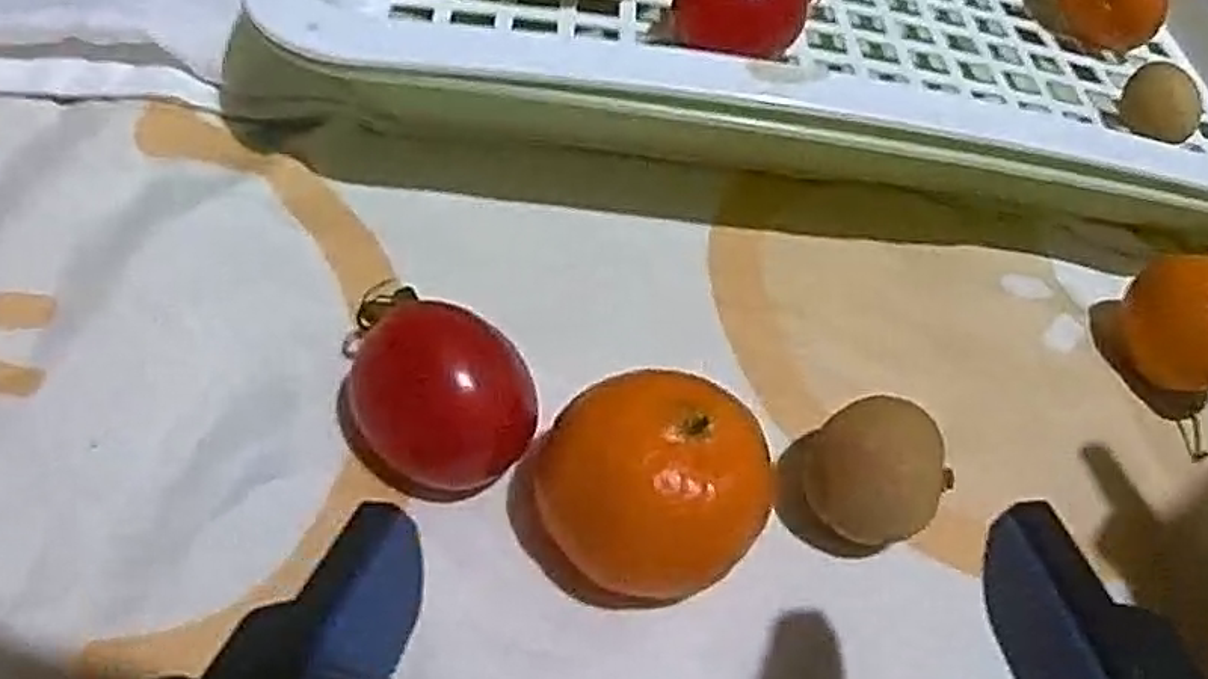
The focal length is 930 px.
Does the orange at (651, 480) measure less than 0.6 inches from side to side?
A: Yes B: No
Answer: B
